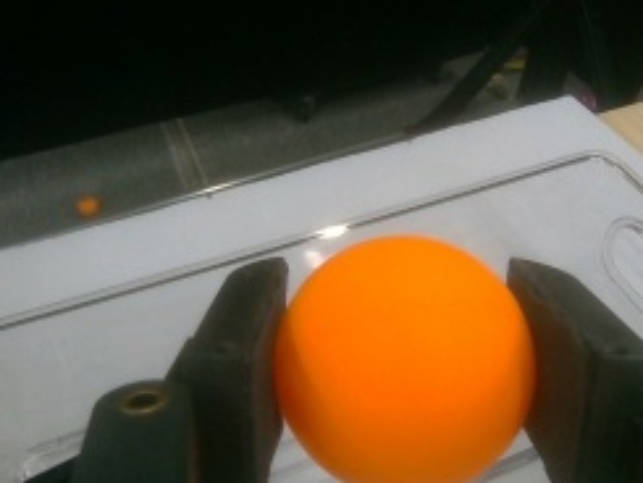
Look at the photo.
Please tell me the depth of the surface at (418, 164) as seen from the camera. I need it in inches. 13.3 in
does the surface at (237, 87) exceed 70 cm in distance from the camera yes
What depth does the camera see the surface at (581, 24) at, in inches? 49.4 in
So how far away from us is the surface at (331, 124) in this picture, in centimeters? 145.9 cm
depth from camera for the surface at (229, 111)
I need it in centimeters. 148.3 cm
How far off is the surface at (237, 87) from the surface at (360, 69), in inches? 12.9 in
